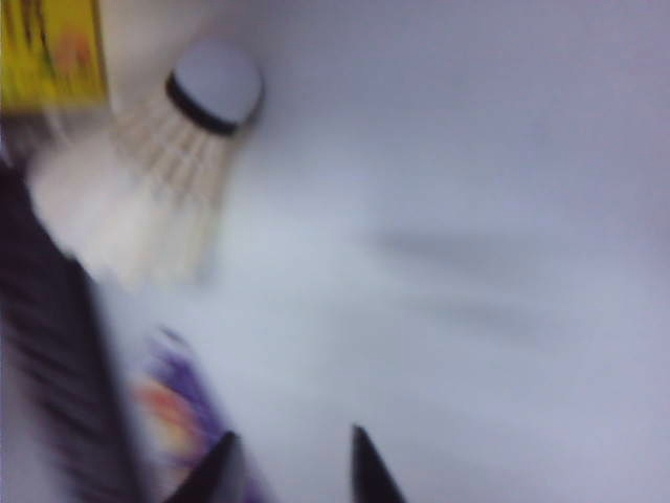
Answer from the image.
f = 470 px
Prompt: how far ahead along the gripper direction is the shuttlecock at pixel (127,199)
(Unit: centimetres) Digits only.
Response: 8.3

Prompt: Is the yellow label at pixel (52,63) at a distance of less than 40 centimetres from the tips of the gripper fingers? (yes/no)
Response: yes

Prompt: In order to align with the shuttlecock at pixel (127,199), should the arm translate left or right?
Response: left

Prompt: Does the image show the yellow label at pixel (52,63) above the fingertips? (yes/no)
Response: yes

